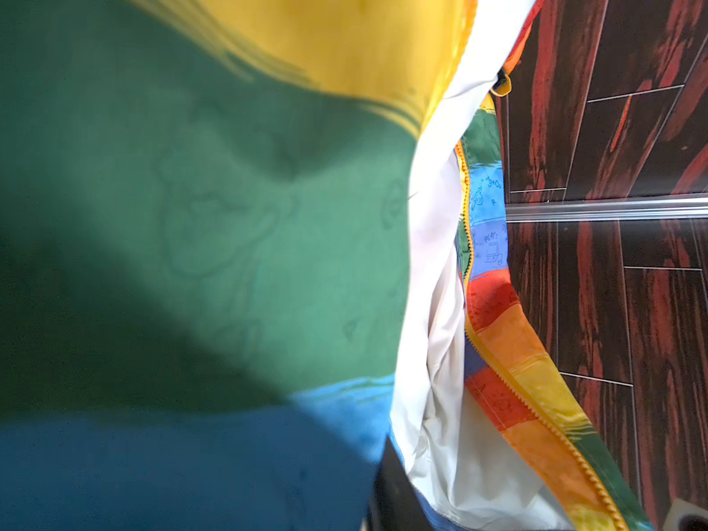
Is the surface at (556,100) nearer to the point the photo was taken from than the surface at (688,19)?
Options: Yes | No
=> No
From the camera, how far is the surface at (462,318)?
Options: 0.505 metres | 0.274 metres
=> 0.274 metres
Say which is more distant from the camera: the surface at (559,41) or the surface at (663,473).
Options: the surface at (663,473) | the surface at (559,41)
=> the surface at (663,473)
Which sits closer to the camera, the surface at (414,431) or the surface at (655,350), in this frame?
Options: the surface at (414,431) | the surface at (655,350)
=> the surface at (414,431)
